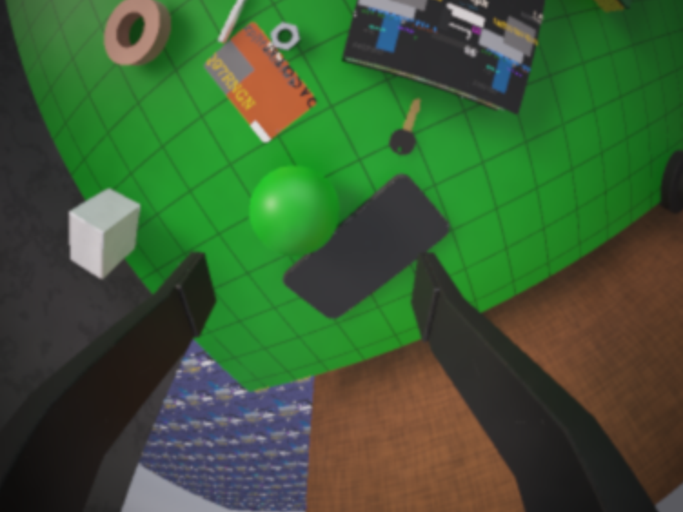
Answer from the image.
Estimate the real-world distance between the key at (405,135) and the ball at (295,211). 10.9 centimeters
Estimate the real-world distance between the card at (260,82) and the nut at (278,31). 4.3 centimeters
Estimate the real-world distance between the phone at (367,247) and the block at (104,231). 23.0 centimeters
Estimate the real-world distance between the surface at (166,31) and the surface at (246,80). 8.6 centimeters
Estimate the real-world distance between the surface at (673,295) and the surface at (193,19). 73.3 centimeters
Estimate the real-world distance between the surface at (533,269) and the surface at (656,173). 23.0 centimeters
For this image, determine the depth of the nut at (278,31). 17.6 centimeters
